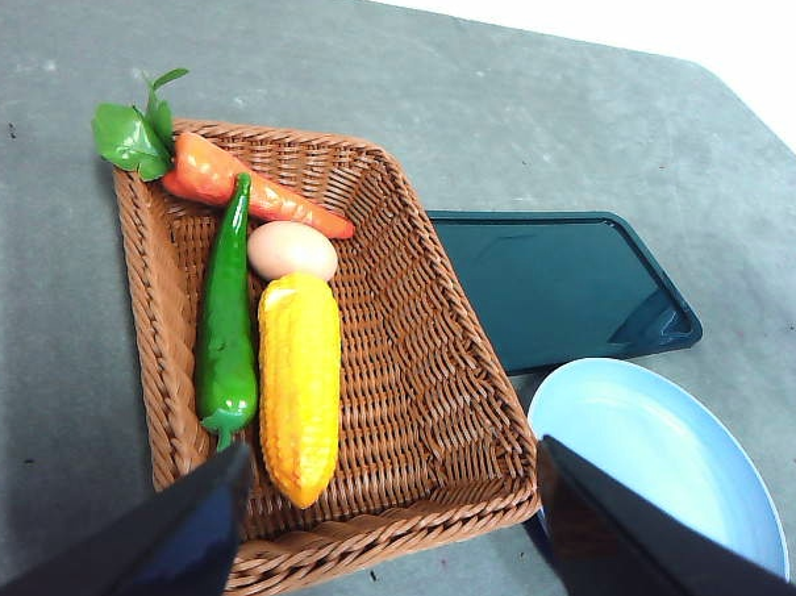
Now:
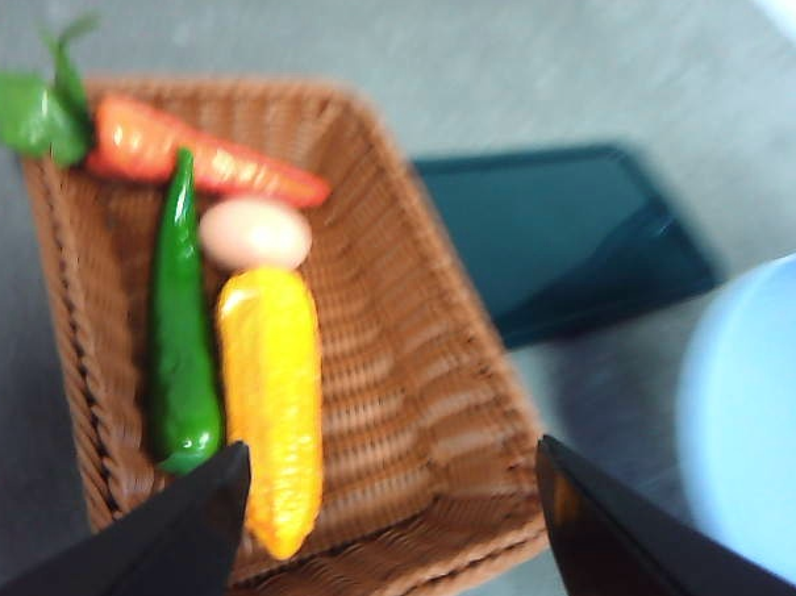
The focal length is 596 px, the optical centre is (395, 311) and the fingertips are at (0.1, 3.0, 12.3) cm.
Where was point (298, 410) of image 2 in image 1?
[322, 383]
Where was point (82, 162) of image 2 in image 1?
[161, 179]
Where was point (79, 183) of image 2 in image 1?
[155, 200]
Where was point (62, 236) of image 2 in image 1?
[143, 231]
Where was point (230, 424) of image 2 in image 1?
[265, 393]
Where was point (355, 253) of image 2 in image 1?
[375, 277]
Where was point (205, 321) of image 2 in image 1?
[248, 317]
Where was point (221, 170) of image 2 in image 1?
[271, 196]
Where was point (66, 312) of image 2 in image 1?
[143, 287]
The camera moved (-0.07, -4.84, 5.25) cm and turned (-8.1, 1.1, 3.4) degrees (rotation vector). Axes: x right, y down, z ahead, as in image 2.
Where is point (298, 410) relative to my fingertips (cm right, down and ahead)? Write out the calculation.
Match in image 1: (322, 383)
Lens distortion: small
With the camera's turn undone = (322, 383) rotated by (8.1, -1.1, -3.4) degrees = (313, 303)
Shift in y = 303 − 410 = -107 px
Pixels from centre = 303 − 311 = -8 px
Depth = (focal length × move down − pixels from centre × move ahead) / shift = (596 × (-4.84) − (-8) × 5.25) / (-107) = (-2884.64 − (-42)) / (-107) = -2842.64 / (-107) = 26.6 cm
Right of the camera = (x − centre x) × depth / focal length = (298 − 395) × 26.6 / 596 = -4.3 cm
Down from the camera = (y − centre y) × depth / focal length = (410 − 311) × 26.6 / 596 = 4.4 cm
From the fingertips = (right, down, depth) − fingertips = (-4.3, 4.4, 26.6) − (0.1, 3.0, 12.3) = (-4.4, 1.4, 14.3) cm
Would the fingertips close on that exact spot? no
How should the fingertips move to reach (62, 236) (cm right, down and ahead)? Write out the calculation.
Match in image 1: (143, 231)
Lens distortion: small
With the camera's turn undone = (143, 231) rotated by (8.1, -1.1, -3.4) degrees = (115, 158)
Shift in y = 158 − 236 = -78 px
Pixels from centre = 158 − 311 = -153 px
Depth = (focal length × move down − pixels from centre × move ahead) / shift = (596 × (-4.84) − (-153) × 5.25) / (-78) = (-2884.64 − (-803.25)) / (-78) = -2081.39 / (-78) = 26.7 cm
Right of the camera = (x − centre x) × depth / focal length = (62 − 395) × 26.7 / 596 = -14.9 cm
Down from the camera = (y − centre y) × depth / focal length = (236 − 311) × 26.7 / 596 = -3.4 cm
From the fingertips = (right, down, depth) − fingertips = (-14.9, -3.4, 26.7) − (0.1, 3.0, 12.3) = (-15.0, -6.4, 14.4) cm
Would the fingertips close on that exact spot? no
